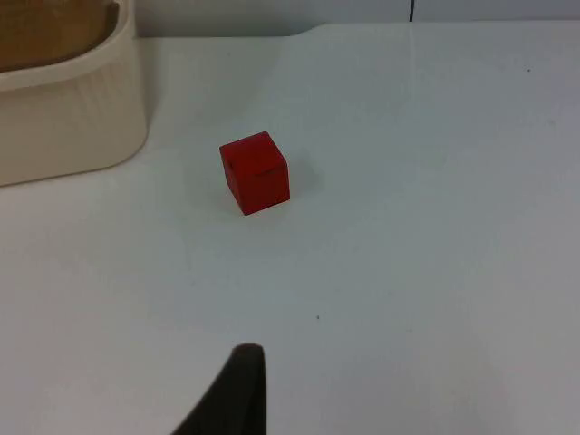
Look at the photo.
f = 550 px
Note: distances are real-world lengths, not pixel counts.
- If I drew a straight line from the spot at pixel (329, 51) to the spot at pixel (500, 218), how long would it be?
- 12.8 in
- Who's farther from the camera here, the spot at pixel (329, 51) or the spot at pixel (231, 372)?
- The spot at pixel (329, 51)
- Estimate the distance from the camera to the spot at pixel (500, 218).
- 19.6 in
- Looking at this photo, what's the depth of the spot at pixel (420, 340)?
- 16.6 in
- Has the spot at pixel (246, 343) got more than 37 in of space between it and the camera? Write 1 for yes and 0 for no.
- 0
- So how far away from us is the spot at pixel (557, 191) in this picture?
- 20.4 in
- What distance separates the spot at pixel (378, 165) from the camera?
- 21.8 in
